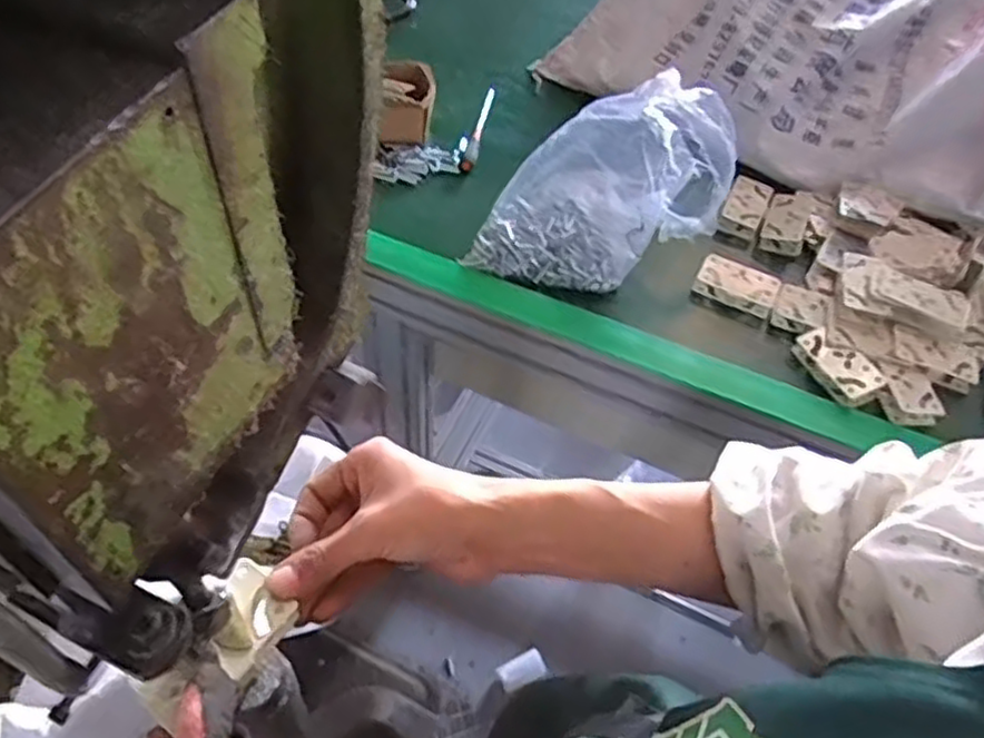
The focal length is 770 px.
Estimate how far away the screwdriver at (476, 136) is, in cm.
98.5
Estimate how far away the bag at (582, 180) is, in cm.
77.5
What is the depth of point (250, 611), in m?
0.379
